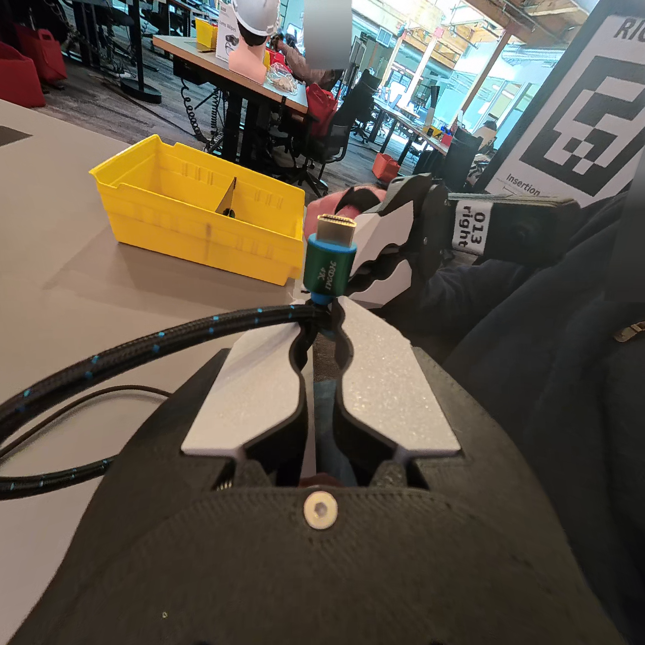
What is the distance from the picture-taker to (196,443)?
0.064 metres

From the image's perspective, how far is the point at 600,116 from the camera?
1.393ft

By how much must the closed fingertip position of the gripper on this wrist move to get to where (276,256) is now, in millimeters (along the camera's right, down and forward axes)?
(-74, -95, 291)

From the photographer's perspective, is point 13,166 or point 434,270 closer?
point 434,270

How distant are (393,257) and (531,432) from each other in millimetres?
200

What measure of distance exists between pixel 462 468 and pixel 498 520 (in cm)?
1.0

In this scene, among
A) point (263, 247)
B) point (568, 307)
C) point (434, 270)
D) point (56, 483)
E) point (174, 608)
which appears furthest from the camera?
point (263, 247)

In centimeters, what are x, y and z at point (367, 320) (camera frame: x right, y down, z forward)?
(1.8, -0.1, 10.7)

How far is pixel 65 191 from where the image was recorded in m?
0.451

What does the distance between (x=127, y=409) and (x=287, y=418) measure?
280 mm

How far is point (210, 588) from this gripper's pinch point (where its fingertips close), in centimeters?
11.5

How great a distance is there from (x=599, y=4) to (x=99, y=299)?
83.5 centimetres

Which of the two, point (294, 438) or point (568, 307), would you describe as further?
point (568, 307)

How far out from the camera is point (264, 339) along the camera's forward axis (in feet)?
0.320

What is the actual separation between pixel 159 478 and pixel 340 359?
66mm

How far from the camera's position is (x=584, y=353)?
244 mm

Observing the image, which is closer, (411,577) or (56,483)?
(411,577)

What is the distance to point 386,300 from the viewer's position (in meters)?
0.189

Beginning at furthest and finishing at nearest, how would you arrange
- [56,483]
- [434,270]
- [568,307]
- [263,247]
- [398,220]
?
[263,247], [568,307], [434,270], [398,220], [56,483]

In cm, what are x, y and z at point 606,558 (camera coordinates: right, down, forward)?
(19.5, 16.2, 18.6)

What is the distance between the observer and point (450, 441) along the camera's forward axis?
2.53 inches

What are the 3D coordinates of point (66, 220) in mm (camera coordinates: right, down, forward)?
(-386, -154, 408)

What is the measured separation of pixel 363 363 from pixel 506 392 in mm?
256

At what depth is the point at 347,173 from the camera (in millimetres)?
3805

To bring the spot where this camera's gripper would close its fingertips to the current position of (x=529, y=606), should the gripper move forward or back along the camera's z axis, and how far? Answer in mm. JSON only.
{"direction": "back", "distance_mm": 104}

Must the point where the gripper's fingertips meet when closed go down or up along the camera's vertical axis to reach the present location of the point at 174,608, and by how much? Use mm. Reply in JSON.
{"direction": "down", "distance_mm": 51}

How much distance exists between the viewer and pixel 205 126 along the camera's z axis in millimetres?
3017
